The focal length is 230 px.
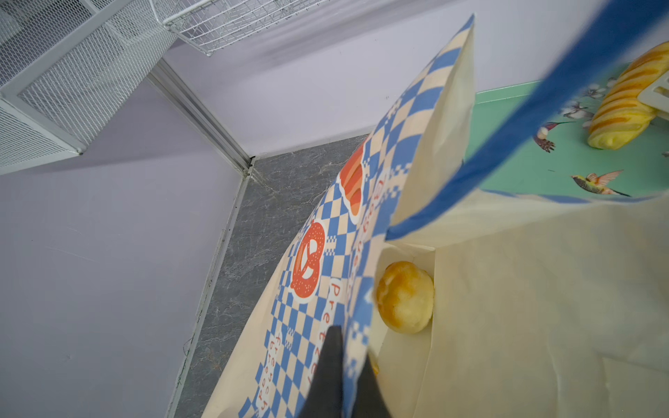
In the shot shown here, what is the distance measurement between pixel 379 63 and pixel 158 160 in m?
0.448

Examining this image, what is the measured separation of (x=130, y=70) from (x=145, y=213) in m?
0.242

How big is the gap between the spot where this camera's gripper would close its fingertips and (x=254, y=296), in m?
0.359

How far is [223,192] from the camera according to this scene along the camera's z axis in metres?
0.580

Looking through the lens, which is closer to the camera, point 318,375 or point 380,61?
point 318,375

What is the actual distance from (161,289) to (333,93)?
0.476 m

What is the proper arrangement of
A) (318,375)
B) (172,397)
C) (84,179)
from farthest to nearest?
1. (172,397)
2. (84,179)
3. (318,375)

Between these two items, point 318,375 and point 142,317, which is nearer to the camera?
point 318,375

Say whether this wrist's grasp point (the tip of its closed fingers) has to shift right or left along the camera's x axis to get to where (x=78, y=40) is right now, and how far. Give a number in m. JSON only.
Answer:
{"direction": "left", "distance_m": 0.243}

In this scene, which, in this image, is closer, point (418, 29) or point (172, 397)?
point (418, 29)

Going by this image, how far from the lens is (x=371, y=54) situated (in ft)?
1.372

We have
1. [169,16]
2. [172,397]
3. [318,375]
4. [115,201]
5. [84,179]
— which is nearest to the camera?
[318,375]

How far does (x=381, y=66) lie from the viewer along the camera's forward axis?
43.2cm

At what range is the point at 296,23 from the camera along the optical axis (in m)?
0.390

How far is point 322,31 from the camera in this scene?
397 millimetres

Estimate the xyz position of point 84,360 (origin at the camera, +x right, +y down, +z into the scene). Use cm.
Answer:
(-35.3, 19.9, 32.4)

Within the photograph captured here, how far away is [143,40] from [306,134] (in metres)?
0.324

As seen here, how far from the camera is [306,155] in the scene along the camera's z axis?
1.791 ft

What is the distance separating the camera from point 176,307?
1.468ft

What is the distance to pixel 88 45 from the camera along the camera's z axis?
0.746 feet

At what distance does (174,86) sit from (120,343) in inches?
16.95

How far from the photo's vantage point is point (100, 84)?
23.6 centimetres

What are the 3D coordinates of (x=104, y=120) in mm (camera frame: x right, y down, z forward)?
(-235, -80, 235)

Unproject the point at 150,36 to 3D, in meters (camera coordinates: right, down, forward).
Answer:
(-0.230, -0.194, 0.286)

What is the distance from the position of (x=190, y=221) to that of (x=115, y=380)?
0.258 m

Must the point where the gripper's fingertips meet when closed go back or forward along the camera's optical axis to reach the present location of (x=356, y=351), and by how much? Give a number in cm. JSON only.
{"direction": "back", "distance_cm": 2.9}

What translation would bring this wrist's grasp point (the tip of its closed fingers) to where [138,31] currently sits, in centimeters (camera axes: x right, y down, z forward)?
(-23.4, -24.2, 18.0)
